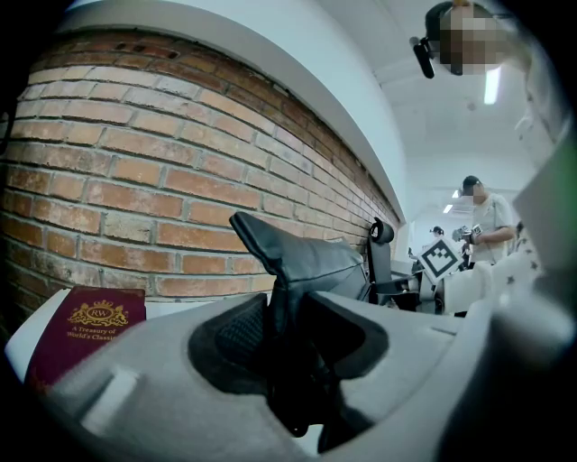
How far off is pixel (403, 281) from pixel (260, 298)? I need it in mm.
~287 millimeters.
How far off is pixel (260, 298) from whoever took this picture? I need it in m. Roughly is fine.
~0.09 meters.
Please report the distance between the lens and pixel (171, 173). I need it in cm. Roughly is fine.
~22 centimeters.
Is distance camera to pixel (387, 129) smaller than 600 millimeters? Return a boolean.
False
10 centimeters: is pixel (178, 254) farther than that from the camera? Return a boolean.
True
